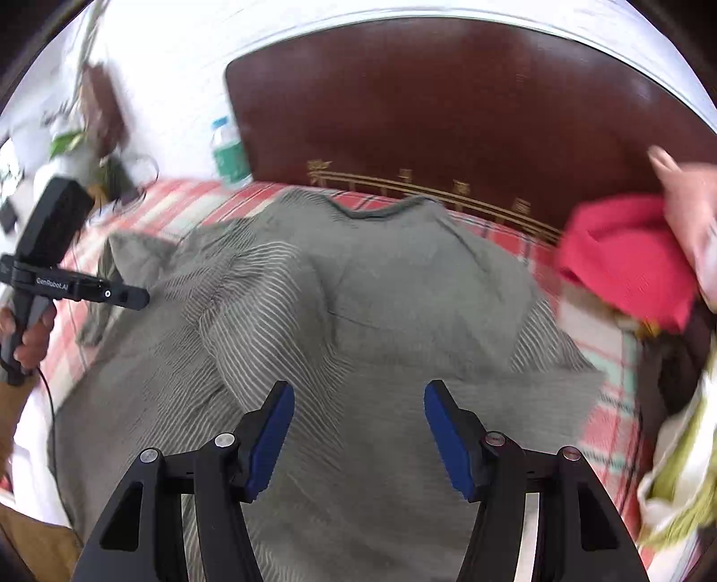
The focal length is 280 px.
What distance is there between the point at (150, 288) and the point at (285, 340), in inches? Approx. 9.7 in.
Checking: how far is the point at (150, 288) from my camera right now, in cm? Approx. 28.5 cm.
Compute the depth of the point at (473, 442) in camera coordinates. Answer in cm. Approx. 7.2 cm.
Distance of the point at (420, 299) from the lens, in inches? Approx. 8.8 in.
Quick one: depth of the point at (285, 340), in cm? Approx. 18.6 cm.
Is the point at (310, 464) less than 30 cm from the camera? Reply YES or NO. YES.
